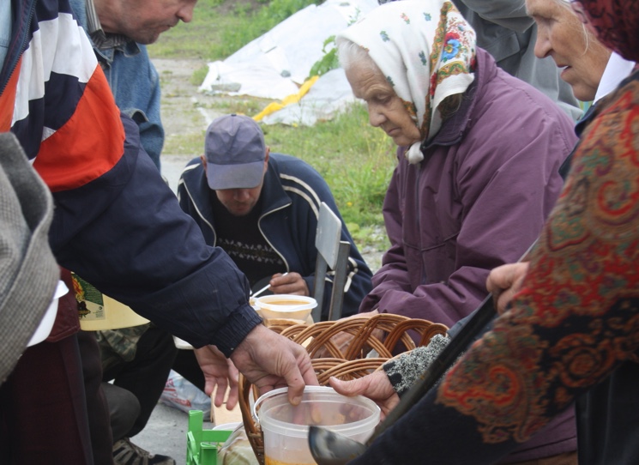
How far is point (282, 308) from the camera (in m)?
2.91
